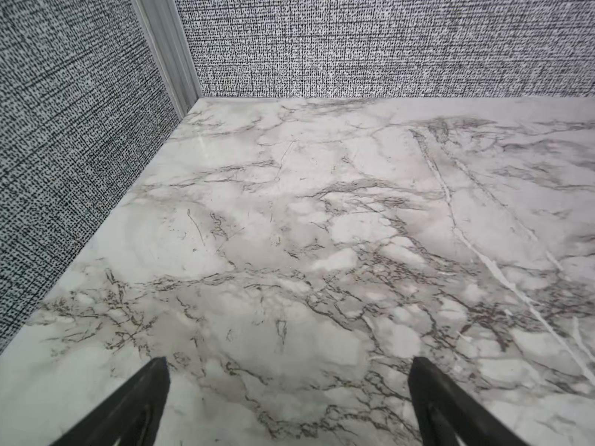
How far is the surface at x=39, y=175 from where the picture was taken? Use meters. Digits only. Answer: 0.243
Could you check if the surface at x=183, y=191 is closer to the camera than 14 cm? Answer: No.
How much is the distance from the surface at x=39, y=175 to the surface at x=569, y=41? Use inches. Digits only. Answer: 24.8
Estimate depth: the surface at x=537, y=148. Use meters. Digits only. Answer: 0.279
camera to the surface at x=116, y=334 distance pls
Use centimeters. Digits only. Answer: 16.7
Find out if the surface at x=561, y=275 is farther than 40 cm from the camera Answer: No.
